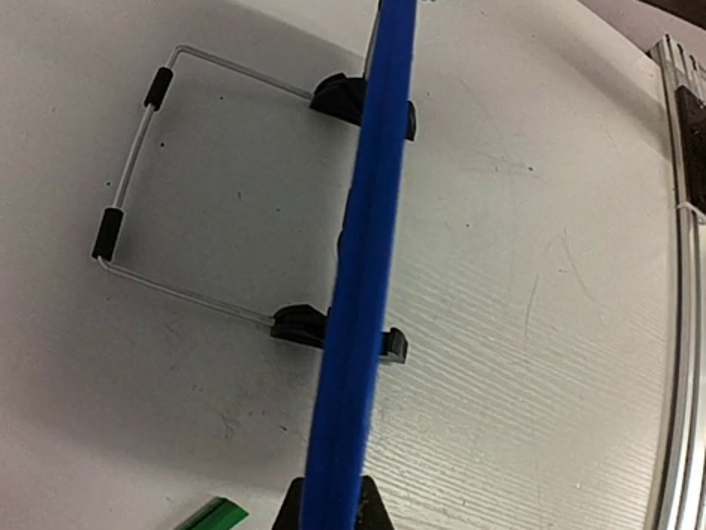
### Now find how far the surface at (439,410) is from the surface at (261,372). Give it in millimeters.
106mm

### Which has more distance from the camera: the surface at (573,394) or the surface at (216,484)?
The surface at (573,394)

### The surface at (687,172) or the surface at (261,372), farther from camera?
The surface at (687,172)

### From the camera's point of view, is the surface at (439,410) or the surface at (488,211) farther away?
The surface at (488,211)

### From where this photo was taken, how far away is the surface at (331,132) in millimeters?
330mm

